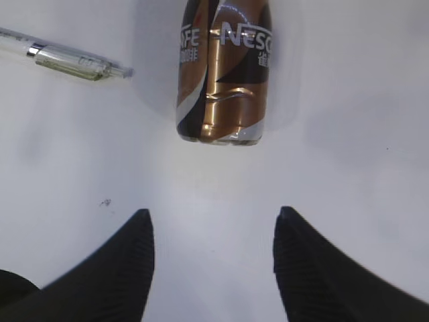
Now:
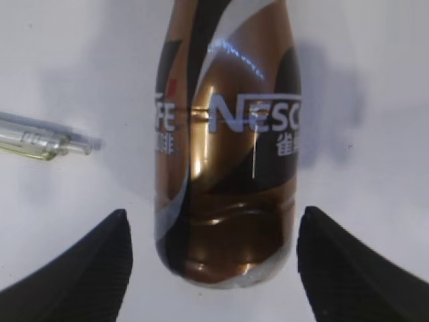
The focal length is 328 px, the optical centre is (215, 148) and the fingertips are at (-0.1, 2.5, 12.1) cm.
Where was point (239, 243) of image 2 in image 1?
[236, 113]
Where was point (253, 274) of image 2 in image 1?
[242, 133]
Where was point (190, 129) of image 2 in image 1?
[209, 43]
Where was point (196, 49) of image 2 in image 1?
out of view
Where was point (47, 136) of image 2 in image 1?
[96, 62]
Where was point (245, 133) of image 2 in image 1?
[241, 46]
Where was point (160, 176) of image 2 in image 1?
[185, 78]
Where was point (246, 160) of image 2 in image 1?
[241, 63]
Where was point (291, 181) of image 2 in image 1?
[264, 84]
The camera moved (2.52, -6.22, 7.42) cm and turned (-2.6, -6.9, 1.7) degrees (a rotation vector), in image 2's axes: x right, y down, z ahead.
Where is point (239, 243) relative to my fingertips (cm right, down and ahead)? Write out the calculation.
Match in image 1: (236, 113)
Lens distortion: small
Without the rotation = (236, 113) rotated by (2.6, 6.9, -1.7) degrees = (275, 96)
Disparity in y = 96 − 243 = -147 px
Pixels from centre = 96 − 148 = -52 px
Depth = (focal length × move down − pixels from centre × move ahead) / disparity = (328 × (-6.22) − (-52) × 7.42) / (-147) = (-2040.16 − (-385.84)) / (-147) = -1654.32 / (-147) = 11.3 cm
Right of the camera = (x − centre x) × depth / focal length = (239 − 215) × 11.3 / 328 = 0.8 cm
Down from the camera = (y − centre y) × depth / focal length = (243 − 148) × 11.3 / 328 = 3.3 cm
From the fingertips = (right, down, depth) − fingertips = (0.8, 3.3, 11.3) − (-0.1, 2.5, 12.1) = (0.9, 0.8, -0.8) cm
Between the fingers? yes
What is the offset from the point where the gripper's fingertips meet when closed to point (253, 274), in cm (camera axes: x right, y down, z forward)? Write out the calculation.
Match in image 1: (242, 133)
Lens distortion: small
Without the rotation = (242, 133) rotated by (2.6, 6.9, -1.7) degrees = (282, 116)
Disparity in y = 116 − 274 = -158 px
Pixels from centre = 116 − 148 = -32 px
Depth = (focal length × move down − pixels from centre × move ahead) / disparity = (328 × (-6.22) − (-32) × 7.42) / (-158) = (-2040.16 − (-237.44)) / (-158) = -1802.72 / (-158) = 11.4 cm
Right of the camera = (x − centre x) × depth / focal length = (253 − 215) × 11.4 / 328 = 1.3 cm
Down from the camera = (y − centre y) × depth / focal length = (274 − 148) × 11.4 / 328 = 4.4 cm
From the fingertips = (right, down, depth) − fingertips = (1.3, 4.4, 11.4) − (-0.1, 2.5, 12.1) = (1.4, 1.9, -0.7) cm
Between the fingers? maybe
